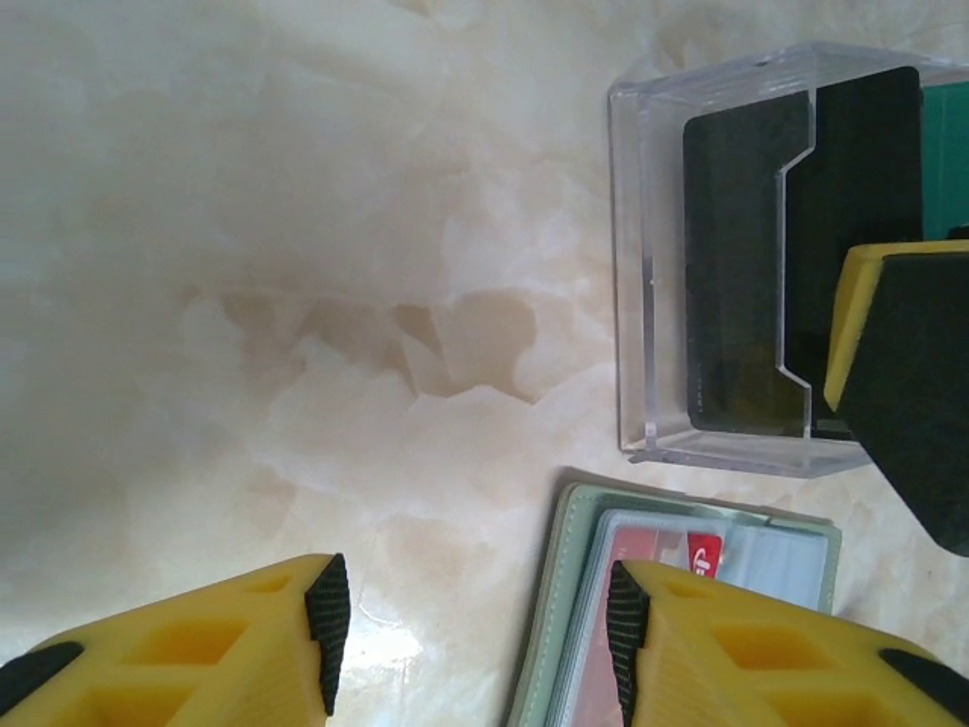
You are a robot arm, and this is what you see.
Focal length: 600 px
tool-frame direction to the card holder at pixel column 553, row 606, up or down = down
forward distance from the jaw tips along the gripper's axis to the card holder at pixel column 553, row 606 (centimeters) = 4.8
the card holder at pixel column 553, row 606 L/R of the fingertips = right
